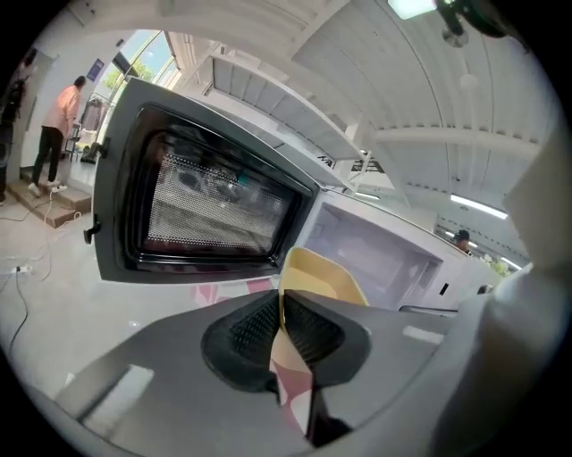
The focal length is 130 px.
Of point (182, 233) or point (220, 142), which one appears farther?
point (182, 233)

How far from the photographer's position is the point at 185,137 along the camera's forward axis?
0.111m

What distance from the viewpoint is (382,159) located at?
225.5 centimetres

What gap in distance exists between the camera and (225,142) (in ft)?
0.456

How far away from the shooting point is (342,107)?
1.589 metres

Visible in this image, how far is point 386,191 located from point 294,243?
448.8 centimetres

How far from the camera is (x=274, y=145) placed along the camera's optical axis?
1227mm

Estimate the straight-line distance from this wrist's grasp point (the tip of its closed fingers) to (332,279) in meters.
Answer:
0.120

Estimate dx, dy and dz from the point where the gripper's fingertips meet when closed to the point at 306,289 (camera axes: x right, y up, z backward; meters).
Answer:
(0.025, -0.036, -0.064)

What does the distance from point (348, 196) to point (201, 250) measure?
0.962 feet

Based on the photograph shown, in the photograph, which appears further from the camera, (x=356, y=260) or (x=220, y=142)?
(x=356, y=260)

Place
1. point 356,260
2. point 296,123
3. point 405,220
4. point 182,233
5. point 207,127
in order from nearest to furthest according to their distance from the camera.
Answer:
point 207,127
point 182,233
point 405,220
point 356,260
point 296,123

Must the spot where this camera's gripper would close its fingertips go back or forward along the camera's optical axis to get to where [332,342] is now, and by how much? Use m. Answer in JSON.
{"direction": "back", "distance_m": 0.054}

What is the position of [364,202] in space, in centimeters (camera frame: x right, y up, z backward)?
(16.5, 4.7, -24.5)

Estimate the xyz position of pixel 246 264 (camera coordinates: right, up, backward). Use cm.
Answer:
(-7.1, -7.7, -25.2)

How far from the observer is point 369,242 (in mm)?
452

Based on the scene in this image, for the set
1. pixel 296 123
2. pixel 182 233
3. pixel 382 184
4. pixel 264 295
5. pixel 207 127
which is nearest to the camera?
pixel 264 295

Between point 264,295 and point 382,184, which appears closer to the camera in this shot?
point 264,295

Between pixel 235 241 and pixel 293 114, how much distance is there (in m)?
1.546

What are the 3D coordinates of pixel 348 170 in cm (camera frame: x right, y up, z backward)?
(100.4, 85.0, -185.2)

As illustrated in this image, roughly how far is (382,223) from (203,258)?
32.3cm

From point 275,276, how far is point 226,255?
16.6 cm

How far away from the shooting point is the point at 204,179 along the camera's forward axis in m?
0.150

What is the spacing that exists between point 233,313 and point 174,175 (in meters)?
0.155

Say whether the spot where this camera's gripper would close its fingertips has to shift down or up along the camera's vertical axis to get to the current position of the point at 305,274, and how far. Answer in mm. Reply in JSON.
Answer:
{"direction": "down", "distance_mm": 25}

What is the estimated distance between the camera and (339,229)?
508 mm

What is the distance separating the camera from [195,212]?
162mm
